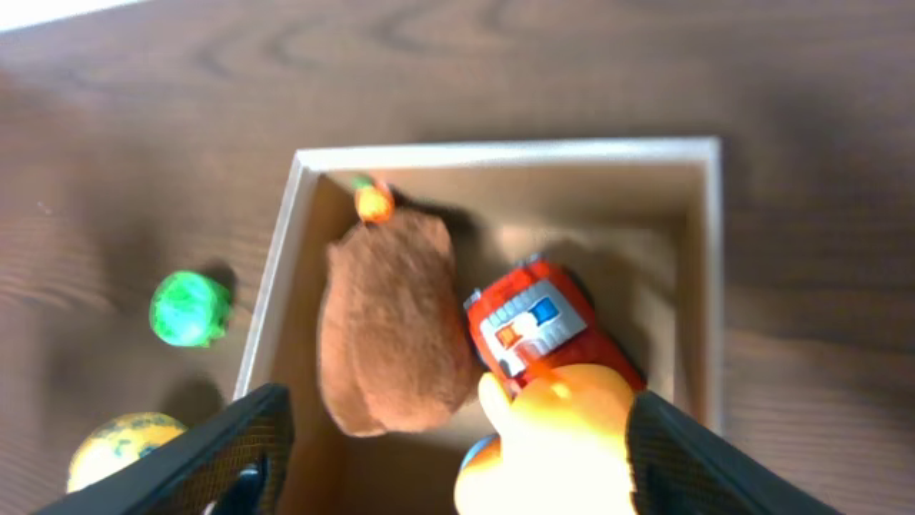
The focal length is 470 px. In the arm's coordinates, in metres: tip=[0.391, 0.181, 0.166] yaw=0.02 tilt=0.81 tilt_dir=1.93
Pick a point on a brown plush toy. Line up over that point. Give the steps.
Brown plush toy: at (395, 358)
Where the gripper would land: (530, 419)
Gap right in the picture ≈ -0.057 m
Gap up in the picture ≈ 0.024 m
Picture right, in the arm's axes = (cos(yaw), sin(yaw)) = (cos(0.02), sin(0.02)) = (1.000, 0.020)
Picture up, in the arm's axes = (-sin(yaw), cos(yaw)) = (-0.020, 1.000)
Move = gap right × picture right + gap up × picture up = -0.057 × (1.000, 0.020) + 0.024 × (-0.020, 1.000) = (-0.057, 0.023) m
Target = tip + move = (0.391, 0.181) + (-0.057, 0.023) = (0.334, 0.204) m
Distance to move = √((-0.057)² + 0.023²) = 0.061 m
Already lined up (within 0.02 m)? 0.061 ≥ 0.02, so no
